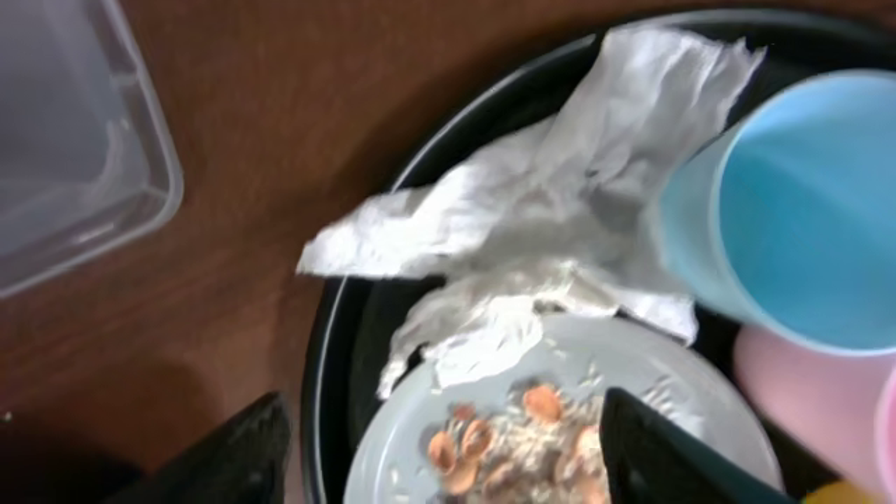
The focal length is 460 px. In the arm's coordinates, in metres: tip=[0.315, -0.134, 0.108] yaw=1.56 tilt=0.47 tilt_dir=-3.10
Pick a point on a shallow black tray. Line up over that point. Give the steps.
Shallow black tray: pixel (816, 44)
Going straight down, the gripper lands at: (452, 339)
Gap right in the image: about 0.158 m
Gap up in the image: about 0.127 m
Image right, in the arm's axes = (cos(yaw), sin(yaw)) = (cos(1.56), sin(1.56)) = (0.011, 1.000)
Image up, in the arm's axes = (-sin(yaw), cos(yaw)) = (-1.000, 0.011)
Move = gap right * image right + gap up * image up = 0.158 * (0.011, 1.000) + 0.127 * (-1.000, 0.011) = (-0.125, 0.159) m
New position = tip + move = (0.315, -0.134) + (-0.125, 0.159) = (0.190, 0.025) m
Length of the move = sqrt((-0.125)^2 + 0.159^2) = 0.202 m
Lined up before the move (within 0.02 m)? 0.202 >= 0.02, so no
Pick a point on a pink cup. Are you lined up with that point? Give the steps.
Pink cup: pixel (826, 394)
Going straight down, the gripper lands at: (452, 339)
Gap right in the image: about 0.121 m
Gap up in the image: about -0.011 m
Image right, in the arm's axes = (cos(yaw), sin(yaw)) = (cos(1.56), sin(1.56)) = (0.011, 1.000)
Image up, in the arm's axes = (-sin(yaw), cos(yaw)) = (-1.000, 0.011)
Move = gap right * image right + gap up * image up = 0.121 * (0.011, 1.000) + (-0.011) * (-1.000, 0.011) = (0.012, 0.121) m
New position = tip + move = (0.315, -0.134) + (0.012, 0.121) = (0.327, -0.013) m
Length of the move = sqrt(0.012^2 + 0.121^2) = 0.122 m
Lined up (within 0.02 m)? 0.122 >= 0.02, so no
